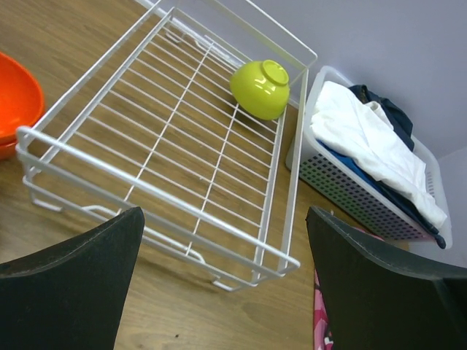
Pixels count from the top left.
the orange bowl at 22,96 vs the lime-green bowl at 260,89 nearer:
orange bowl
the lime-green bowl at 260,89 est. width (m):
0.10
